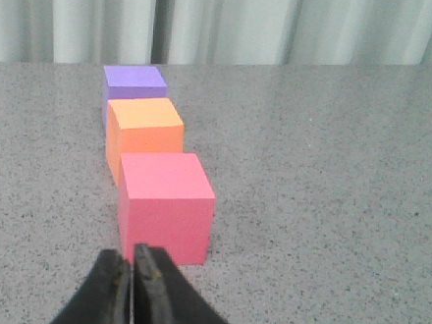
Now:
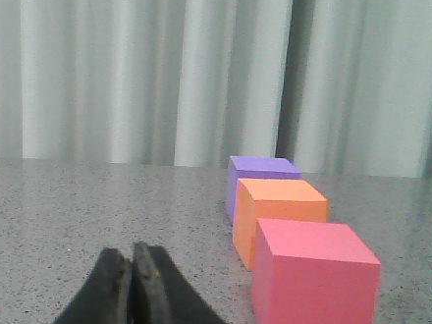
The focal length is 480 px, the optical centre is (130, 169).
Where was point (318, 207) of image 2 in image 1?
[176, 133]
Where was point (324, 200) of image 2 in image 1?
[182, 124]
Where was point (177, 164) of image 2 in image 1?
[56, 60]
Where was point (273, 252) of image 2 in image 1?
[130, 196]
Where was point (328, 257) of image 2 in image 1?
[174, 197]
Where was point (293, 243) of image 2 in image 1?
[147, 182]
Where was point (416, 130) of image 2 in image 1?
[278, 19]
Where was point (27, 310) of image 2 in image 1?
out of view
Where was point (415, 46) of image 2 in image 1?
out of view
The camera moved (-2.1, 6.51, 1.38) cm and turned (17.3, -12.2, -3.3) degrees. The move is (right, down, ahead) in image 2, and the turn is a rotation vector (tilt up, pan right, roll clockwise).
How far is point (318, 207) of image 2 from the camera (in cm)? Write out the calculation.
Match in image 1: (176, 133)
Lens distortion: small
Corrected for the turn = (176, 133) rotated by (-17.3, 12.2, 3.3) degrees = (284, 288)
Disparity in y = 288 - 207 = 81 px
Pixels from centre = 288 - 169 = 119 px
Depth = (focal length · move down - pixels from centre · move ahead) / disparity = (480 · 6.51 - 119 · 1.38) / 81 = (3124.8 - 164.22) / 81 = 2960.58 / 81 = 36.6 cm
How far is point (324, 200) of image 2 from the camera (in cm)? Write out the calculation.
Match in image 1: (182, 124)
Lens distortion: small
Corrected for the turn = (182, 124) rotated by (-17.3, 12.2, 3.3) degrees = (291, 279)
Disparity in y = 279 - 200 = 79 px
Pixels from centre = 279 - 169 = 110 px
Depth = (focal length · move down - pixels from centre · move ahead) / disparity = (480 · 6.51 - 110 · 1.38) / 79 = (3124.8 - 151.8) / 79 = 2973 / 79 = 37.6 cm
